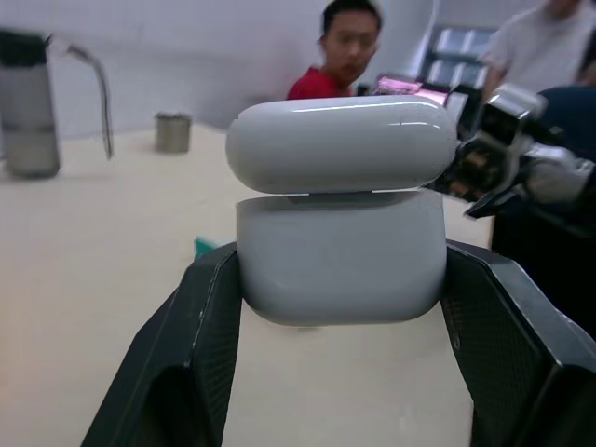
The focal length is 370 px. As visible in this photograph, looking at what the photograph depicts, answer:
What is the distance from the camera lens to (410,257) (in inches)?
3.32

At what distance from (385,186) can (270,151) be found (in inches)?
1.09

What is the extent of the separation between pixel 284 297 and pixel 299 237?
1.5cm

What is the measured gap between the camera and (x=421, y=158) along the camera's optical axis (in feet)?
0.258

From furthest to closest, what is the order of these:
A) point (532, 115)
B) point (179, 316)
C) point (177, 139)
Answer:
point (177, 139), point (532, 115), point (179, 316)

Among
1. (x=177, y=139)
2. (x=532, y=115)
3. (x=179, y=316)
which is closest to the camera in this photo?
(x=179, y=316)

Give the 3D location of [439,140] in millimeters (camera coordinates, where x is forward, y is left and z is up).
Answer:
(79, -32, 19)

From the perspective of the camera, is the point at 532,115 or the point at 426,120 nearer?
the point at 426,120

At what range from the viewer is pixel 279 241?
0.282ft

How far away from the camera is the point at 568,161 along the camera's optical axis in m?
0.379

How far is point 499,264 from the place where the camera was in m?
0.074

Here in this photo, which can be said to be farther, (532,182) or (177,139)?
(177,139)

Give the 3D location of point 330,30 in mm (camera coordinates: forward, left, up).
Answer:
(1090, -115, 597)

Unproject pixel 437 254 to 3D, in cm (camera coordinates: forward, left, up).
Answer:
(8.5, -3.4, -0.7)

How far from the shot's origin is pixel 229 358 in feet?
0.248

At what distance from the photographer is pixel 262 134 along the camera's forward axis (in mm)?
78

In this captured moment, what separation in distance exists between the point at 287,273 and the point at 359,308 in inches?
0.75

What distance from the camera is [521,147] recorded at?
1.163 ft

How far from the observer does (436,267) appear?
0.277ft

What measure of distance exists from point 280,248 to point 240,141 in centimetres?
2.6

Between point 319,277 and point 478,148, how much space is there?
34.1 cm

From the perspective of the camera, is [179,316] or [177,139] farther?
[177,139]
